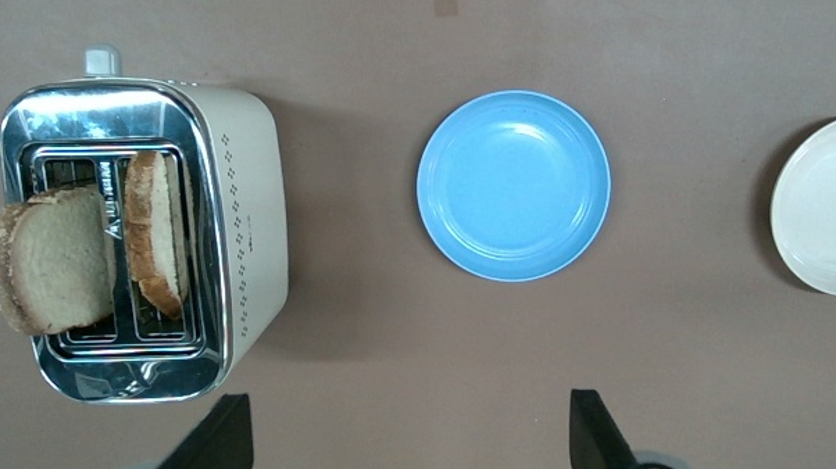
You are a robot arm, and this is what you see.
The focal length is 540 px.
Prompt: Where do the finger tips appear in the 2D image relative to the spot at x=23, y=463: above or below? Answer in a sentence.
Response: In the 2D image, the finger tips are above the spot at x=23, y=463.

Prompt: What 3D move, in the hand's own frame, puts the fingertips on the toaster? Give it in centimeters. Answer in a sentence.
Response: I'd say 15.7 cm left, 0.9 cm up and 27.5 cm forward.

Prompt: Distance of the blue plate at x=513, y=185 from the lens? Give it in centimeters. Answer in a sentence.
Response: The camera is 56.7 cm from the blue plate.

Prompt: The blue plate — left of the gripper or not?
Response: no

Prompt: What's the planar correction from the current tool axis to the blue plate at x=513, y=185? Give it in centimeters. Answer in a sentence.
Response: The sideways and vertical offset from the gripper's axis to the blue plate at x=513, y=185 is 7.7 cm right and 4.2 cm up.

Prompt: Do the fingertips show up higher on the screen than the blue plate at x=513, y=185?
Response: No.

